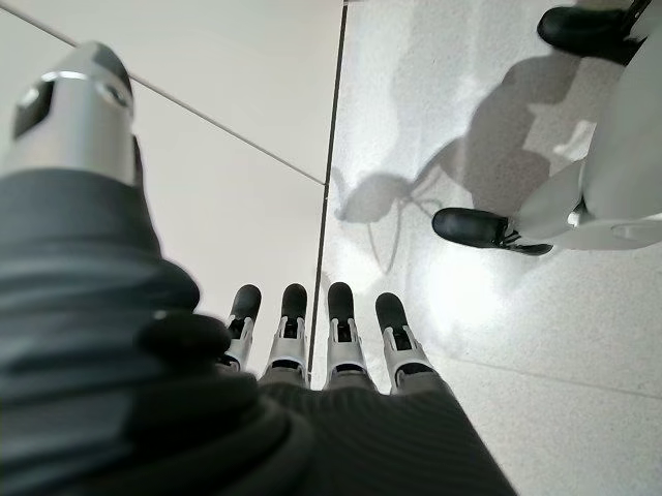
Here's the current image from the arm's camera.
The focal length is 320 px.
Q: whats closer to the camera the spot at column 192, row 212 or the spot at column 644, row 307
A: the spot at column 192, row 212
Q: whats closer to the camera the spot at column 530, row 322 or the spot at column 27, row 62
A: the spot at column 27, row 62
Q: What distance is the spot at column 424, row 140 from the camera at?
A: around 62.4 cm
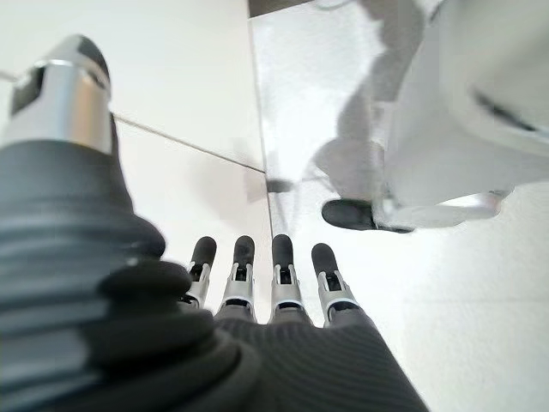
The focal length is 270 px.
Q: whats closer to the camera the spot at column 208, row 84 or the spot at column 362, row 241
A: the spot at column 208, row 84
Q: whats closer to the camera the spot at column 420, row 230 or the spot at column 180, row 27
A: the spot at column 180, row 27
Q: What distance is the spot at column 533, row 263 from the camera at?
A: around 53.8 cm
